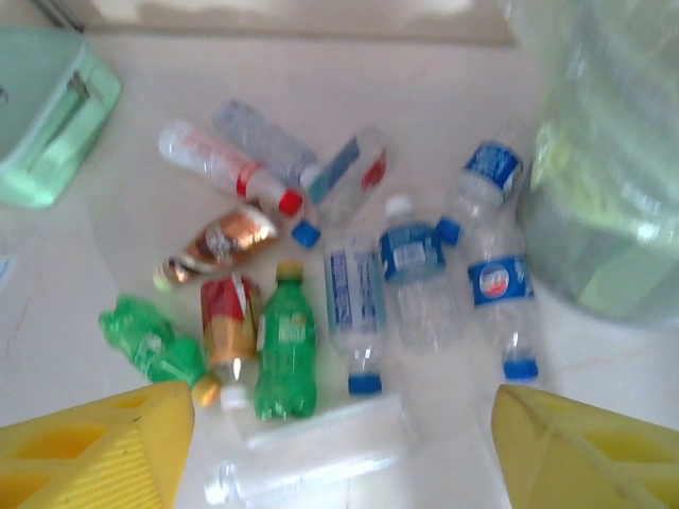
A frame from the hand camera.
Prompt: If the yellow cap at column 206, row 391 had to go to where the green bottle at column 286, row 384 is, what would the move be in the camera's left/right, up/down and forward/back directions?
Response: 8.4 centimeters to the right; 1.5 centimeters up; 2.3 centimeters back.

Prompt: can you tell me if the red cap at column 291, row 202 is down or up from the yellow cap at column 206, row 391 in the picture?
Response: Up.

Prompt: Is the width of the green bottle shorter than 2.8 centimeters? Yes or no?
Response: No.

